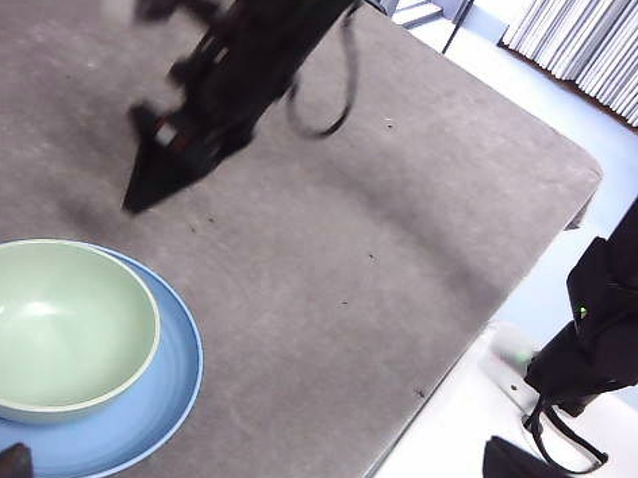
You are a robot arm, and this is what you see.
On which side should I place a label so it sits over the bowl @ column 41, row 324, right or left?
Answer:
left
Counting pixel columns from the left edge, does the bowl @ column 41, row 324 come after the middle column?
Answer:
no
